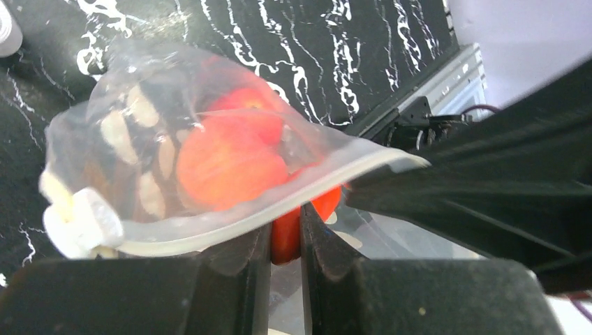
Question: Could you estimate how far the point at [377, 60] is from the camera?
Answer: ~17.7 inches

Question: How far does the point at [21, 130] lie from the point of view of this shot?
Answer: ~9.6 inches

Question: The point at [583, 206] nearer to the lens than the point at [331, 125]? Answer yes or no.
Answer: Yes

Question: Estimate the true distance between the point at [583, 206] and the point at [377, 60].
Answer: ~15.5 inches

Question: Which one's further back, the point at [408, 245] or the point at [583, 204]?
Answer: The point at [408, 245]

Question: Checking: how far is the point at [395, 196] from the point at [21, 130]?
Answer: ~11.5 inches

